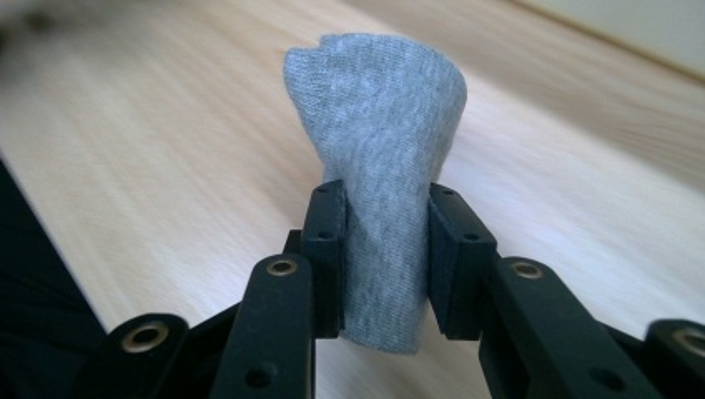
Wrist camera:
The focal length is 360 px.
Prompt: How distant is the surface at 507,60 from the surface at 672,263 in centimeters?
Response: 9.9 cm

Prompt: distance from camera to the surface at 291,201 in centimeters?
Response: 15.1 cm

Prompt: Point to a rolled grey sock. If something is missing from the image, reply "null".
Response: 378,165

